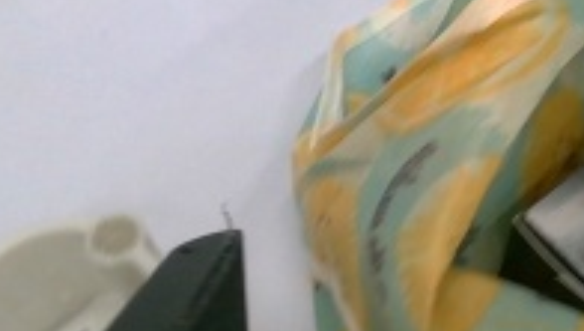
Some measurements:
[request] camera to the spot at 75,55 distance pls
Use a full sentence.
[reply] In this image, the depth of the spot at 75,55 is roughly 289 mm.
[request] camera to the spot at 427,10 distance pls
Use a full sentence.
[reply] In this image, the depth of the spot at 427,10 is roughly 222 mm.
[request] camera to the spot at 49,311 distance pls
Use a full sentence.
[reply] In this image, the depth of the spot at 49,311 is roughly 197 mm.
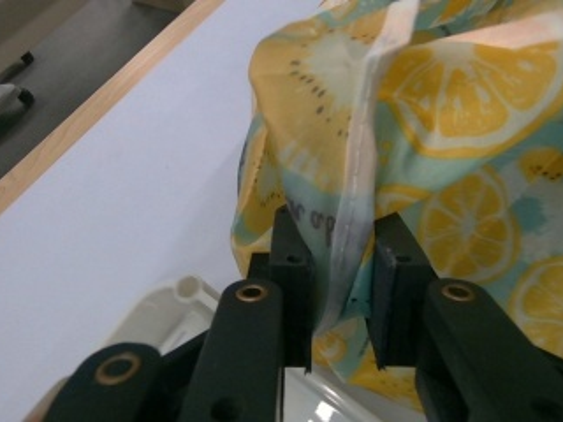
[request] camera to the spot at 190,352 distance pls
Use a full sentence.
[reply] In this image, the depth of the spot at 190,352 is roughly 69 mm.
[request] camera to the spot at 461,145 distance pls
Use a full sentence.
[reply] In this image, the depth of the spot at 461,145 is roughly 89 mm.
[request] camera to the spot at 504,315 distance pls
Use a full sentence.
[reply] In this image, the depth of the spot at 504,315 is roughly 63 mm.
